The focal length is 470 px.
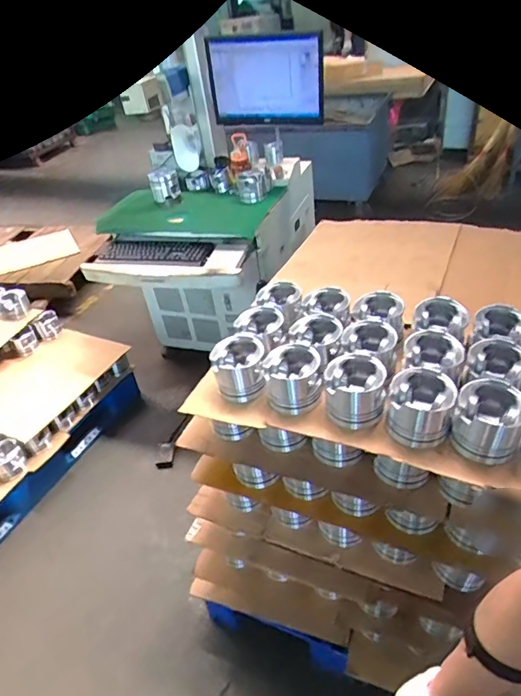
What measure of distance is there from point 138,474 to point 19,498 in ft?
1.419

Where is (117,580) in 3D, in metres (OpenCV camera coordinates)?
(-0.484, 0.787, 1.606)

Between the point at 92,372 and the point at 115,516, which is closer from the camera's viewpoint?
the point at 115,516

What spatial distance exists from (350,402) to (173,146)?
5.224 feet

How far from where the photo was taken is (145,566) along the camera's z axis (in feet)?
5.258

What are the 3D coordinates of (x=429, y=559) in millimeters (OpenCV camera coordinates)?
(343, 430, 962)

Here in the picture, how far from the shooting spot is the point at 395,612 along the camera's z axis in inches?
43.20

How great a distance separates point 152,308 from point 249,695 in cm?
167.9

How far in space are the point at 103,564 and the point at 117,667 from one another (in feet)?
1.120

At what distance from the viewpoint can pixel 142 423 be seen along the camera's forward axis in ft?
7.117

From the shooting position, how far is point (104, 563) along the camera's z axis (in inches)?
65.83

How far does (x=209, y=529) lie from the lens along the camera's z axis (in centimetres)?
115.3

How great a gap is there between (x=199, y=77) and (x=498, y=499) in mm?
1765

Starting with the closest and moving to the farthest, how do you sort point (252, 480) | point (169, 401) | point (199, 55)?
point (252, 480), point (199, 55), point (169, 401)

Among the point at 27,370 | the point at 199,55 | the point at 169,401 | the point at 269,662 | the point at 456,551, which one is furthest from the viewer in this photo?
the point at 169,401

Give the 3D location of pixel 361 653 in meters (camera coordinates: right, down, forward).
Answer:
(0.249, 0.752, 1.168)

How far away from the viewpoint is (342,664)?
1.184 metres

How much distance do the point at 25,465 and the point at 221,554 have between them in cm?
95.7

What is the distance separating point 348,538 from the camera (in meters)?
1.039

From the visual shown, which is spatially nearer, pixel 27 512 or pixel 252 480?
pixel 252 480

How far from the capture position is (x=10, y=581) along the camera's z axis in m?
1.634

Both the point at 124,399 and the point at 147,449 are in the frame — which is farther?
the point at 124,399

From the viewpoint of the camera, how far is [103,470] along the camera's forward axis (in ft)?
6.370
